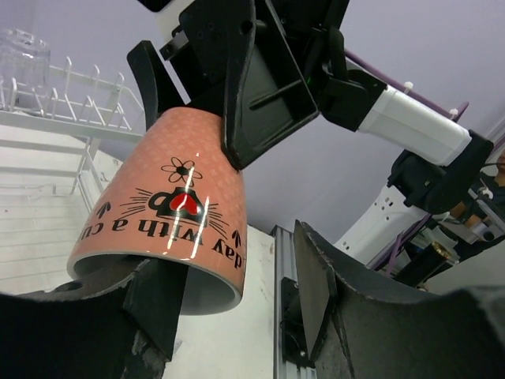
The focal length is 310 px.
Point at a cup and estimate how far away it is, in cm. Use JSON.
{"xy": [172, 204], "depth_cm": 11.3}
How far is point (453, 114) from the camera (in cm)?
39.8
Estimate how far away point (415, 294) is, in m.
0.062
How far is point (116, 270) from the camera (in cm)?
9.0
